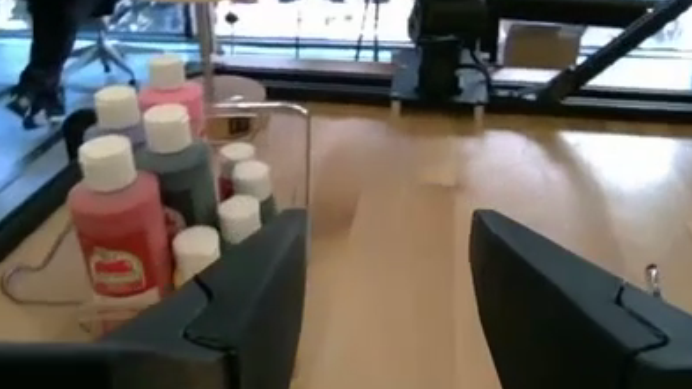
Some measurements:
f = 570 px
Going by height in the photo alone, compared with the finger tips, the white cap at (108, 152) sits higher.
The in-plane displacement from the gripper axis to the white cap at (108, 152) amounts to 13.4 cm left and 6.0 cm down.
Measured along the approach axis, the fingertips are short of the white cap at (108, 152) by 19.1 cm.
